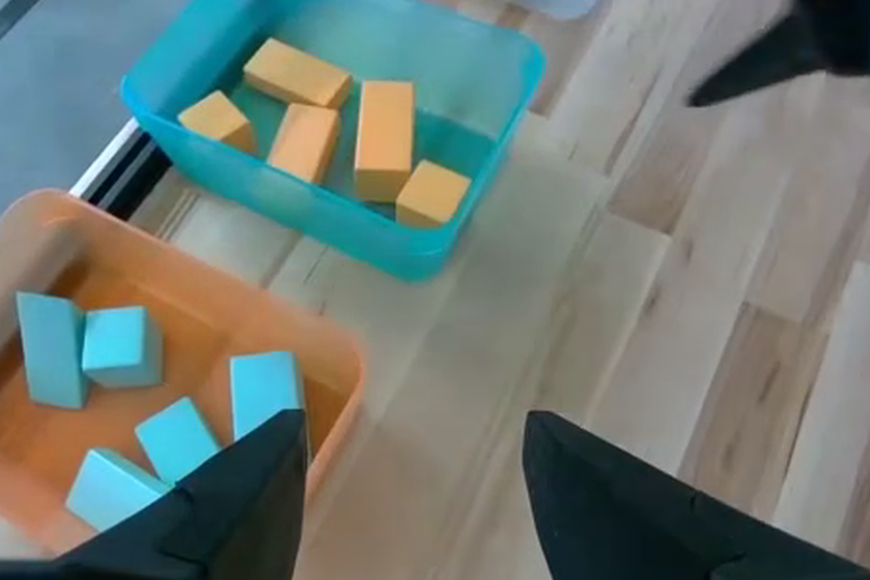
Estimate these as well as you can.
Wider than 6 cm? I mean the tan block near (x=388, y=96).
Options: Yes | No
No

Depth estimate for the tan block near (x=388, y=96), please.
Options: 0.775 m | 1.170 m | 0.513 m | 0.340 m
0.340 m

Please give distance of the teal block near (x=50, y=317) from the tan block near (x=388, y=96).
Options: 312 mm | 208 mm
208 mm

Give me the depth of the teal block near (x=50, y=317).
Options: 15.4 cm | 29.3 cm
29.3 cm

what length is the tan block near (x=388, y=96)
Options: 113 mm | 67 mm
67 mm

